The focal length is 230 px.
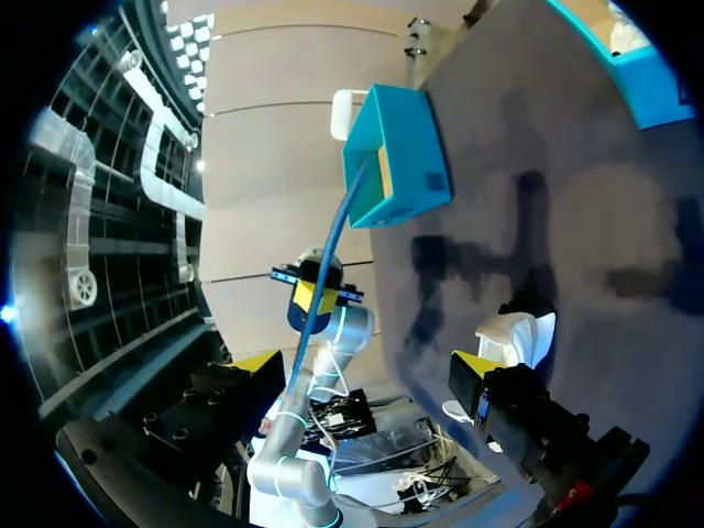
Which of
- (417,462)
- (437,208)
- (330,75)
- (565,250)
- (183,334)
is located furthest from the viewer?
(183,334)

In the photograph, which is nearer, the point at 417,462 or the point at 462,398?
the point at 462,398

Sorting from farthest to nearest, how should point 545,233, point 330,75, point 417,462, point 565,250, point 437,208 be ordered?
point 417,462, point 330,75, point 437,208, point 545,233, point 565,250

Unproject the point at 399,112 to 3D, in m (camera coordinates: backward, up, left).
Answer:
(-0.421, 0.348, -0.070)

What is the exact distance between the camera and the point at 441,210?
1.646 feet

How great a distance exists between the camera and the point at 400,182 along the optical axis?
418mm

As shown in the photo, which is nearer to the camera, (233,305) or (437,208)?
(437,208)

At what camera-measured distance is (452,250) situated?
486mm

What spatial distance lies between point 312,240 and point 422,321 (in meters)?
1.29

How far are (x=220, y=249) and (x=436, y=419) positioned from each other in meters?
1.74

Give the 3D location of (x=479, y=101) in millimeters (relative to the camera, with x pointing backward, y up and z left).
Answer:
(-309, 315, -207)

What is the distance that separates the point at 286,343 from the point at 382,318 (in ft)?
4.19

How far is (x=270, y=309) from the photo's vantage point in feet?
5.61

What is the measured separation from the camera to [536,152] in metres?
0.24

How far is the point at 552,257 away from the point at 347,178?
67.4cm

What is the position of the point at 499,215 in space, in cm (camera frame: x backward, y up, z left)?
(-34.2, 9.5, -22.5)

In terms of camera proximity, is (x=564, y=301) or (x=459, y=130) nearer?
(x=564, y=301)

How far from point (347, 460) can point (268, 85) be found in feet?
11.21

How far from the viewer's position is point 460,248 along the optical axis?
0.46 m

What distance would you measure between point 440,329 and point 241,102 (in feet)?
6.91

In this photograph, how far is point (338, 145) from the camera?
174.1 cm

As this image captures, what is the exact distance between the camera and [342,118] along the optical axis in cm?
149.7

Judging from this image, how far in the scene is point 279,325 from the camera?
71.05 inches
